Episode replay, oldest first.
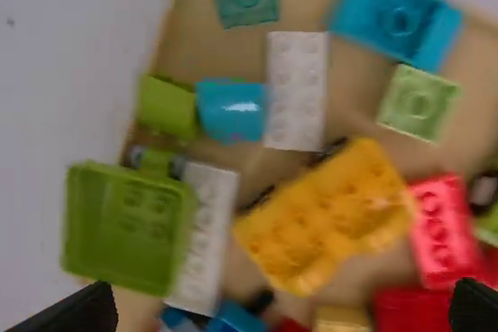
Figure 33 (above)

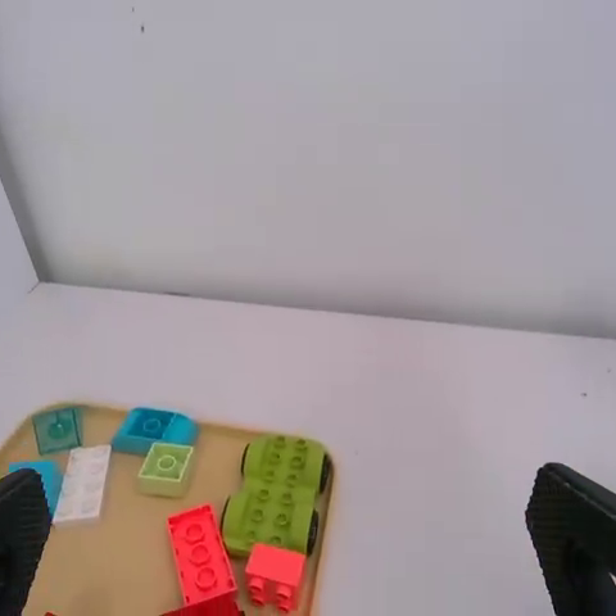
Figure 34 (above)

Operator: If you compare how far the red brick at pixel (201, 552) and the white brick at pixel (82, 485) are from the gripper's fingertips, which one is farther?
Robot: white brick
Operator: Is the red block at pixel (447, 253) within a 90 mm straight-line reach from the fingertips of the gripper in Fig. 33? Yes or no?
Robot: No.
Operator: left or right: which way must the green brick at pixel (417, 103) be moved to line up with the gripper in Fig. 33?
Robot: left
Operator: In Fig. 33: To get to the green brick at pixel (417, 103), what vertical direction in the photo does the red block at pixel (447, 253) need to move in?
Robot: up
